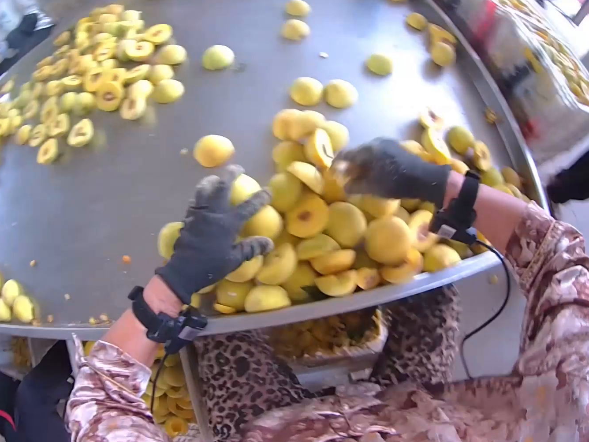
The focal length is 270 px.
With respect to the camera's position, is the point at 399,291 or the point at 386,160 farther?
the point at 399,291

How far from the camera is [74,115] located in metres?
0.46

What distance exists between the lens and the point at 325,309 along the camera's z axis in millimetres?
357

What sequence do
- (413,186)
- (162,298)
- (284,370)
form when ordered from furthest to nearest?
(284,370) → (413,186) → (162,298)

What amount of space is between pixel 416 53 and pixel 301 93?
0.38 metres

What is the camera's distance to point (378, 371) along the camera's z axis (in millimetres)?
451

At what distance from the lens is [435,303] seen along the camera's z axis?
454 mm

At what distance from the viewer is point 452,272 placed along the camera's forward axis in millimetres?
384

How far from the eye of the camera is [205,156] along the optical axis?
44.8 centimetres

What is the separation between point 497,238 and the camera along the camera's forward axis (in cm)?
24.6

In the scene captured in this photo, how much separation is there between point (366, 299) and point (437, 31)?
2.450 feet

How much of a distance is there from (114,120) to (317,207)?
48.5 centimetres

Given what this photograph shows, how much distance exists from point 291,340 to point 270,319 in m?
0.33

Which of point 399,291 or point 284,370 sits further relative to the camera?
point 284,370

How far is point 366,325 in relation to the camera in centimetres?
66.1

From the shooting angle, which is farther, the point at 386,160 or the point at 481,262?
the point at 481,262

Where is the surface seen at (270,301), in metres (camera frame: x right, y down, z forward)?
(-0.031, 0.108, 0.353)

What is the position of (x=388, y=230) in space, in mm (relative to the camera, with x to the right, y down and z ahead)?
(132, 13, 366)

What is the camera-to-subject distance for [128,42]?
49.6cm

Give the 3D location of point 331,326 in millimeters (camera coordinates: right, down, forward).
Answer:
(96, 265, 643)

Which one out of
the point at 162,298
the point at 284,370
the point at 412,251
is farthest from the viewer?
the point at 284,370

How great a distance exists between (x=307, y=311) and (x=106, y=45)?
32.82 inches

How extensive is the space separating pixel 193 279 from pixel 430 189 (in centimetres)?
29.2
